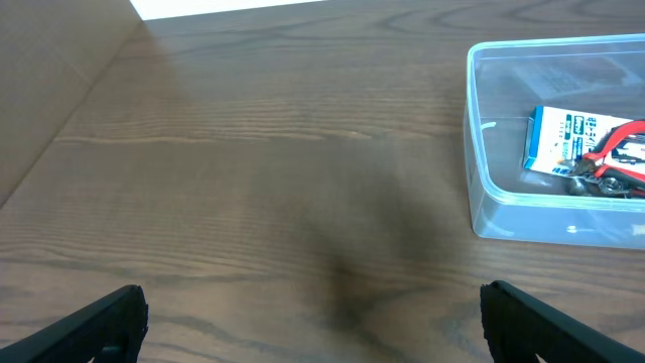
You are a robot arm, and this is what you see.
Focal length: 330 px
[request] Is the container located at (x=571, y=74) within a radius of 20 cm around the gripper fingertips?
A) Yes B) No
[reply] B
